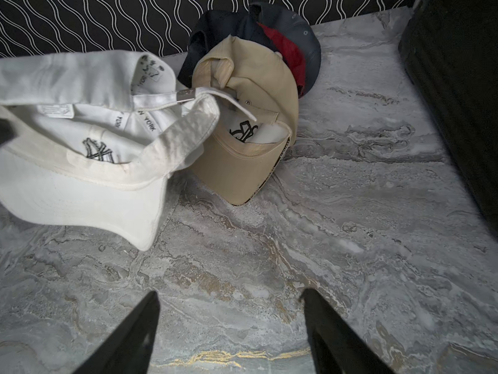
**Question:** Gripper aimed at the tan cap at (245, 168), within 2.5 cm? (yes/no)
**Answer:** no

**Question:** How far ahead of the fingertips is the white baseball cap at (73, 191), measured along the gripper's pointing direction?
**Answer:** 15.4 cm

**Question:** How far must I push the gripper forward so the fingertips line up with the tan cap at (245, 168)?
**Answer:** 25.7 cm

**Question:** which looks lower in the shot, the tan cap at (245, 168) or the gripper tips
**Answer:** the gripper tips

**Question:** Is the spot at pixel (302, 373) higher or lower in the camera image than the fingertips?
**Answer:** lower

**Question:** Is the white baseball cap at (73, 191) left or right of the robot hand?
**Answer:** left

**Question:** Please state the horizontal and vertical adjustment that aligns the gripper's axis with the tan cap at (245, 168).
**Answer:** 1.5 cm right, 4.7 cm down

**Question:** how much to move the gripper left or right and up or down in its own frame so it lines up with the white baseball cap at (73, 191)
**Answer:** 19.2 cm left, 3.1 cm down

